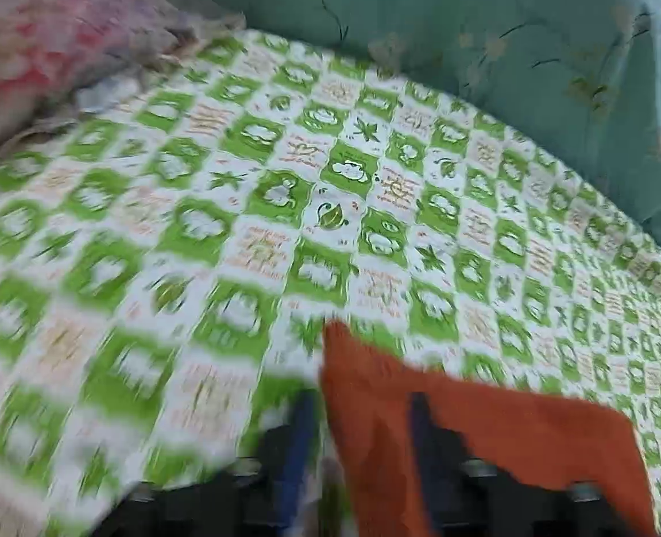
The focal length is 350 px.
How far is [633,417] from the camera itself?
256 millimetres

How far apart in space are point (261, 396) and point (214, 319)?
4.7cm

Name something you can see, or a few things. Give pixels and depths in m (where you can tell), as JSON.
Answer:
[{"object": "cloth", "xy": [483, 440], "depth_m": 0.163}, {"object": "floral pillow", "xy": [12, 55]}, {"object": "teal quilt", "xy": [483, 27], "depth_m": 0.280}]

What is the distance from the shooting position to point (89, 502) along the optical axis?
9.7cm

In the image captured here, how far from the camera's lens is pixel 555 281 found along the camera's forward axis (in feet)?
0.978

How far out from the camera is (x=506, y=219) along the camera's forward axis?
11.99 inches

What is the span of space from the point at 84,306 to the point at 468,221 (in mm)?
288

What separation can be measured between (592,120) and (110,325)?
0.500m

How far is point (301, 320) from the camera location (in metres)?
0.192

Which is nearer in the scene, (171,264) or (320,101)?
(171,264)

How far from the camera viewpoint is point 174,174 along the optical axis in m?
0.218

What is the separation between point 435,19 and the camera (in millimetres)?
288

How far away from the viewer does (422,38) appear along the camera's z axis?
0.308 m

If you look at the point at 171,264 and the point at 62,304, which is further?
the point at 171,264

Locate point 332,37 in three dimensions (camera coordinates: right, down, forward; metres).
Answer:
(-0.004, -0.249, 0.322)

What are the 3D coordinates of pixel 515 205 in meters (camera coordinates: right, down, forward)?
(0.187, -0.068, 0.322)

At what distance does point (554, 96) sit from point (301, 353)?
15.28 inches

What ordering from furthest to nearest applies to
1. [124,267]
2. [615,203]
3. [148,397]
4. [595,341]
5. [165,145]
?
[615,203]
[595,341]
[165,145]
[124,267]
[148,397]
